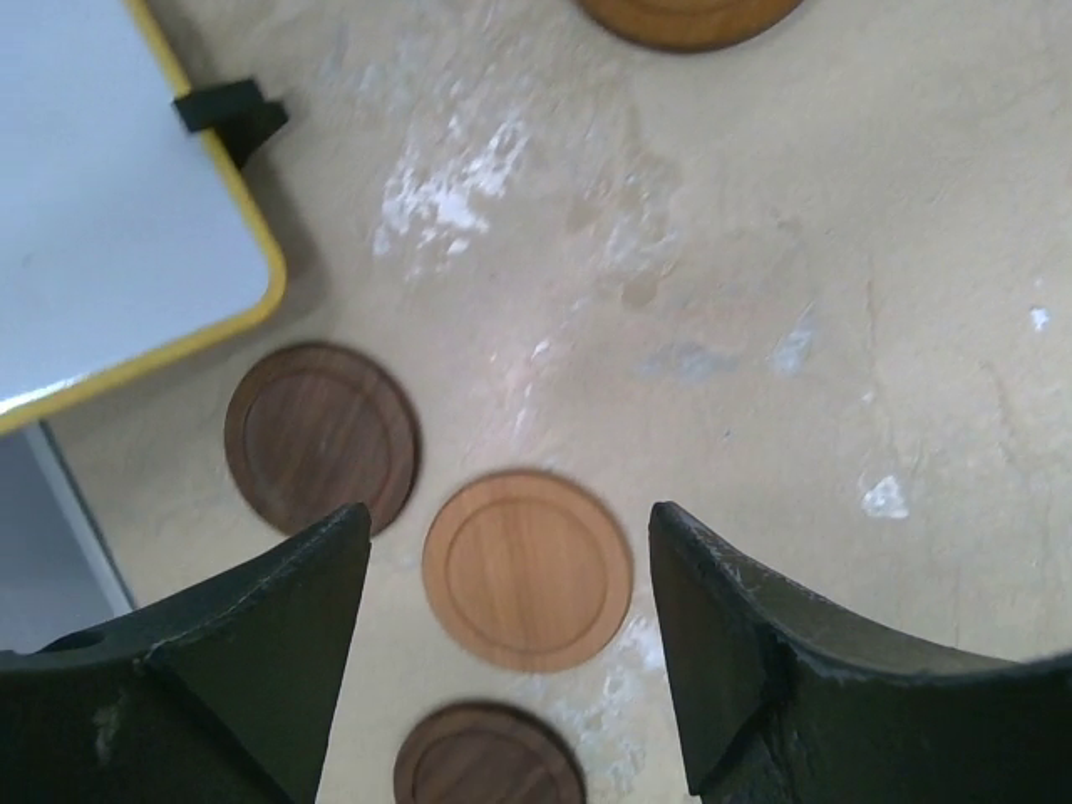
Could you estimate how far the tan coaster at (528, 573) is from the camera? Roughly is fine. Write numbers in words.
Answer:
twenty-eight centimetres
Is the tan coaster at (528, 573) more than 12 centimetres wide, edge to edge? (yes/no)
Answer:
no
